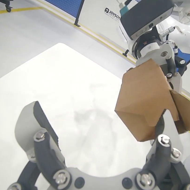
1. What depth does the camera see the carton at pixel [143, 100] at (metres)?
0.140 metres.
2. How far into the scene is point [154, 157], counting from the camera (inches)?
2.6 inches.
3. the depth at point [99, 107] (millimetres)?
457 millimetres.
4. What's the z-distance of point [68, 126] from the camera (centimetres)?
34.3 centimetres.
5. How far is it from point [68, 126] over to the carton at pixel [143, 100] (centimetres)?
26.4 centimetres.
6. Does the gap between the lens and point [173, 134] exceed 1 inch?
Yes.
